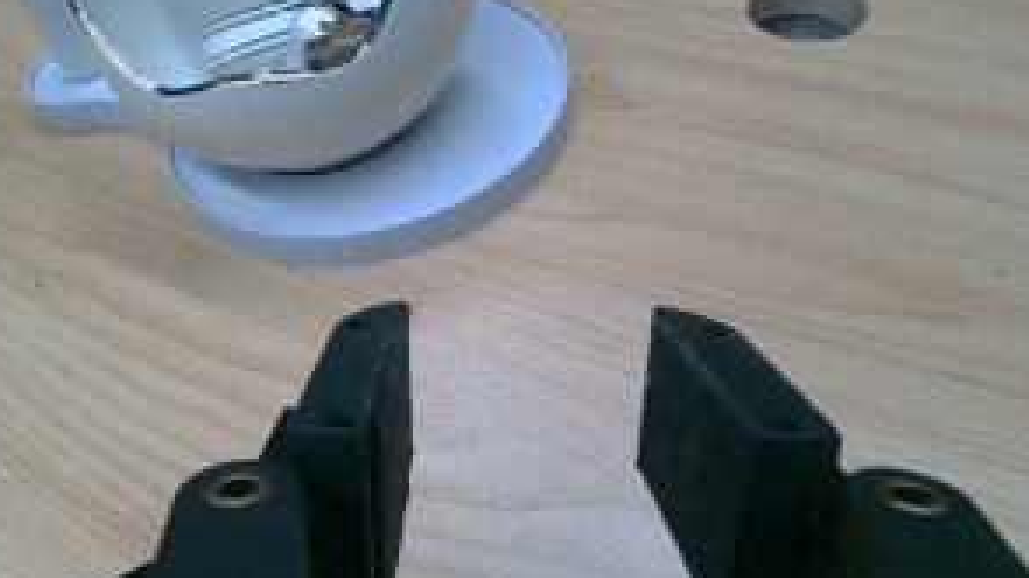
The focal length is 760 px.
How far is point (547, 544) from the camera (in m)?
0.204
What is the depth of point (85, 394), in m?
0.256
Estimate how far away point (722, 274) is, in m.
0.251
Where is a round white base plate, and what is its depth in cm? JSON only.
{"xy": [372, 211], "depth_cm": 27.0}
